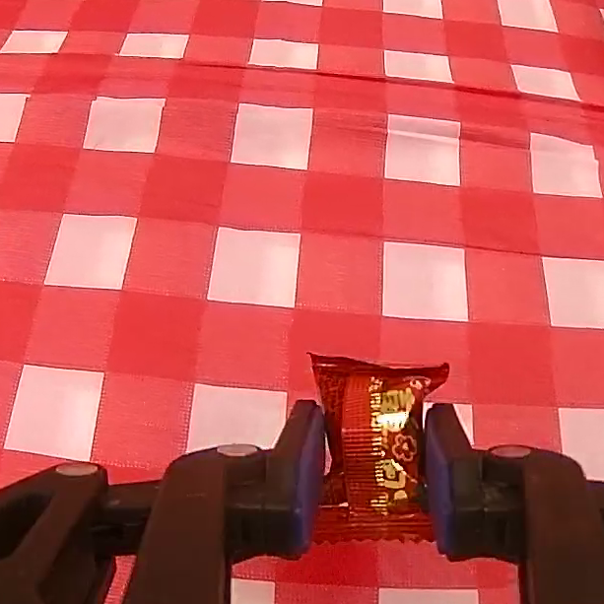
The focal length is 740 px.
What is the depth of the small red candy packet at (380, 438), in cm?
15.2
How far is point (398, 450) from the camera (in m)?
0.141
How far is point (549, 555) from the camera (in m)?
0.073
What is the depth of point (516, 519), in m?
0.094
